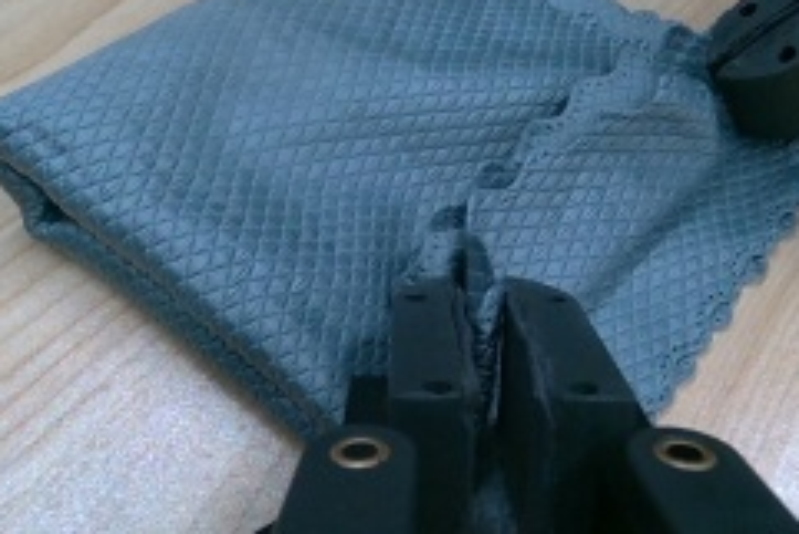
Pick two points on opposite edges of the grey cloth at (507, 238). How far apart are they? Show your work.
Actual size ~ 10.2 cm
Edges: (177, 10), (690, 364)
Apparent size = sqrt((690 - 177)**2 + (364 - 10)**2) = 623 px
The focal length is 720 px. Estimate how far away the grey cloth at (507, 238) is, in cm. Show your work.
Distance = focal length * actual size / apparent size = 720 * 10.2 / 623 = 11.8 cm
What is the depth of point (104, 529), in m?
0.102
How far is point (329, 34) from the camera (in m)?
0.132
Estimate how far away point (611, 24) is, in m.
0.156
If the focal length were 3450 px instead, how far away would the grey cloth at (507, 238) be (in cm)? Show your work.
Distance = focal length * actual size / apparent size = 3450 * 10.2 / 623 = 56.5 cm
